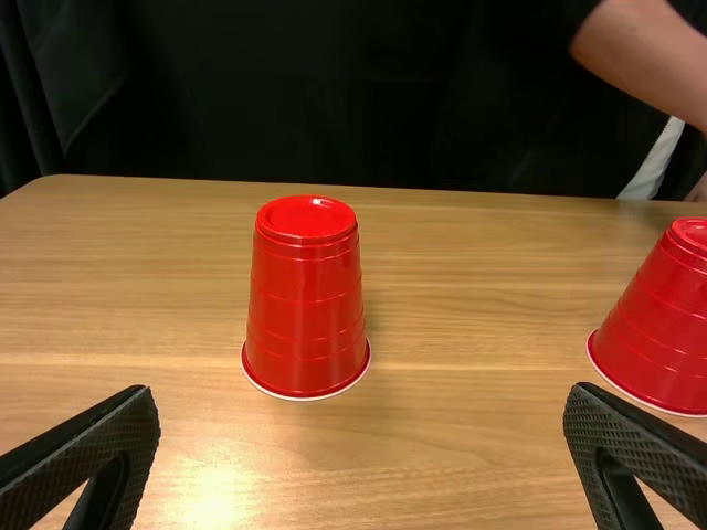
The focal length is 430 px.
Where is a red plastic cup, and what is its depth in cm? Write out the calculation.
Location: (305, 348)
Opposite edges: (305, 195), (305, 399)
Size in pixels = 399 - 195 = 204 px
Physical size ≈ 13.5 cm
Depth = focal length × physical size / size in pixels = 430 × 13.5 / 204 = 28.5 cm
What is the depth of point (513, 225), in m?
0.541
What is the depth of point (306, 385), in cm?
28.5
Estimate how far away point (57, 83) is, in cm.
58.4
